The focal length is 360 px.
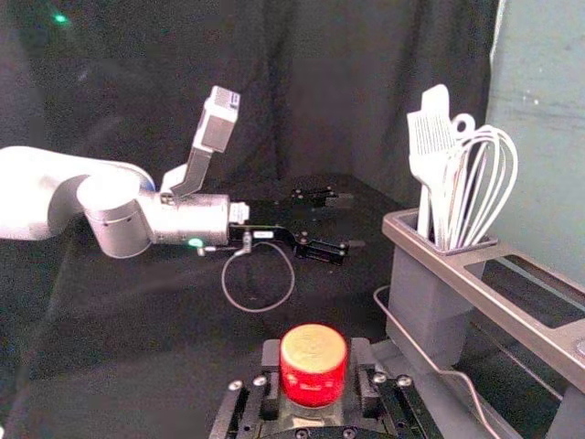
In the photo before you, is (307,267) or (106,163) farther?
(307,267)

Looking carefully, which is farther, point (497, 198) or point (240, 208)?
point (497, 198)

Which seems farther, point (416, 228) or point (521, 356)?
point (521, 356)

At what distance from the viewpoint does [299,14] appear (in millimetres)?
711

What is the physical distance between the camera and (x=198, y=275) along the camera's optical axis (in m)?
0.51

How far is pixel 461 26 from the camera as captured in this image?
2.458 feet

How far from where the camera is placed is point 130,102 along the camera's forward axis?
0.69m

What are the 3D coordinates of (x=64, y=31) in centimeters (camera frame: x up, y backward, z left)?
(32.7, -61.7, 39.4)

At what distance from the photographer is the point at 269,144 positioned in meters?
0.81

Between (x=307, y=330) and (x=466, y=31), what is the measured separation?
0.84 metres

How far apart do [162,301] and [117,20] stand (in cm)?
50.6

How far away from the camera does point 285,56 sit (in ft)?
2.44

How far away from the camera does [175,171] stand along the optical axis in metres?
0.36

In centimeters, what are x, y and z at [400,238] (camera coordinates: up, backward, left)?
(-1.4, -27.8, -8.4)

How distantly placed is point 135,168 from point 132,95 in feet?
1.17

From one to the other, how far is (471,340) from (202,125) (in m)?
0.36

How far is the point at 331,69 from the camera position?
0.77 metres
